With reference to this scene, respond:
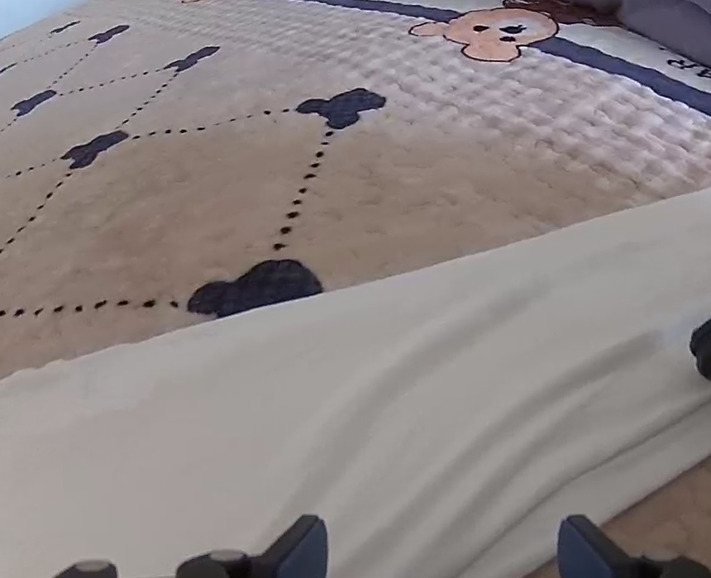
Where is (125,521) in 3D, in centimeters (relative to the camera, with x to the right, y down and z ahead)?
(-8.5, 8.0, 20.0)

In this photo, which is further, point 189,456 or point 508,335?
point 508,335

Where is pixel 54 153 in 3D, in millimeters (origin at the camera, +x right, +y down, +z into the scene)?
(-278, -131, 513)

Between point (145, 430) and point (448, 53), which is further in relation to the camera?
point (448, 53)

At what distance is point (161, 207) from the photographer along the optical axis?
0.38 m

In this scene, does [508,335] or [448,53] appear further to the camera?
[448,53]

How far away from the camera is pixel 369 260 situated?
308 mm

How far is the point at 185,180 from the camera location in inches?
15.99

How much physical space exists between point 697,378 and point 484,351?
8.7 centimetres

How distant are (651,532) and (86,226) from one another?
0.37 m

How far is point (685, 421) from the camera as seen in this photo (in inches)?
7.89

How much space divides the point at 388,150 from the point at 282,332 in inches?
6.91

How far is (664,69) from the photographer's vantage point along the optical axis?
17.59 inches

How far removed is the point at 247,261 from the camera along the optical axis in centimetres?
31.9

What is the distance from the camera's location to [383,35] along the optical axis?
1.867 feet

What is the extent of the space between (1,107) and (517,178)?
0.70 metres

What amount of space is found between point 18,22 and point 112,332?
1684mm

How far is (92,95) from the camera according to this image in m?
0.63

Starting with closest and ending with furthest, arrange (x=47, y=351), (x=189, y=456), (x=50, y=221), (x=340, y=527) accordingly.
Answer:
(x=340, y=527) → (x=189, y=456) → (x=47, y=351) → (x=50, y=221)

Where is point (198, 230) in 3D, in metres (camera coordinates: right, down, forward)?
(-0.091, -0.035, 0.350)

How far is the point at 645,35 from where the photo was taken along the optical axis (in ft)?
1.68

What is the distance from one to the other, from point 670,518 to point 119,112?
562mm

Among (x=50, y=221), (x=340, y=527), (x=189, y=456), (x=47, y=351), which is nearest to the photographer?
(x=340, y=527)
